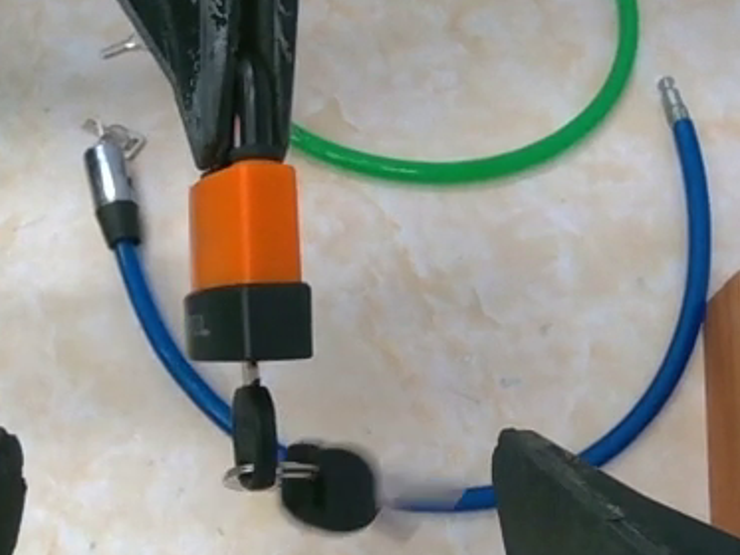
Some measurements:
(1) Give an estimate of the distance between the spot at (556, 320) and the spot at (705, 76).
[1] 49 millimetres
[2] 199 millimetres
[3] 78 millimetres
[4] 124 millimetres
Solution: 2
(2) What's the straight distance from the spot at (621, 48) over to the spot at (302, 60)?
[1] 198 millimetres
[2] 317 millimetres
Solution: 1
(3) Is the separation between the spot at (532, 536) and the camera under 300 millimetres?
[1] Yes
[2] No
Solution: 1
